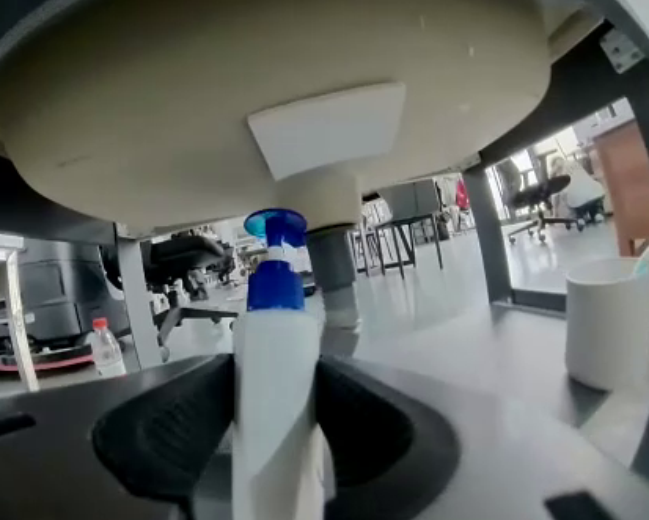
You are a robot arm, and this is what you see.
depth diff pixel column 498, row 261 - pixel column 291, row 327 (centimeters) = 33.4
pixel column 272, row 275 depth value (centimeters) = 9.7
extra camera distance pixel column 194, row 264 compared to pixel column 255, row 429 (centimeters) = 89.8
direct distance pixel column 272, row 275–pixel column 194, row 264 (centimeters) = 104.9
direct distance pixel column 291, row 327–pixel column 299, row 333 (centimeters) = 0.4
